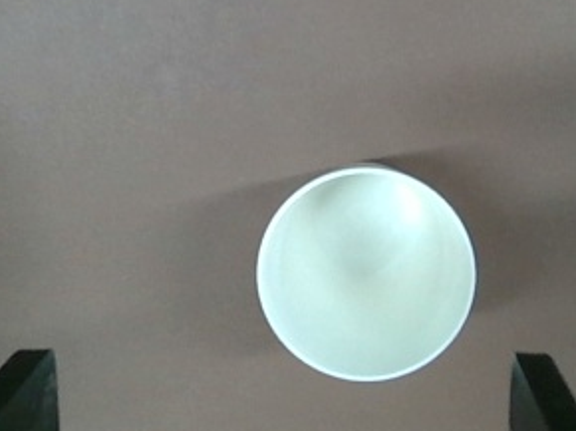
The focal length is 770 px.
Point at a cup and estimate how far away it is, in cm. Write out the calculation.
Location: (368, 263)
Endpoints: (290, 198), (443, 351)
Size in the image = sqrt((443 - 290)^2 + (351 - 198)^2) = 216 px
True size: about 8.9 cm
Depth = focal length * true size / size in the image = 770 * 8.9 / 216 = 31.7 cm
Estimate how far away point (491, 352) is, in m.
0.354
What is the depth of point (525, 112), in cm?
34.6
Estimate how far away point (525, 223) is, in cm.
35.0
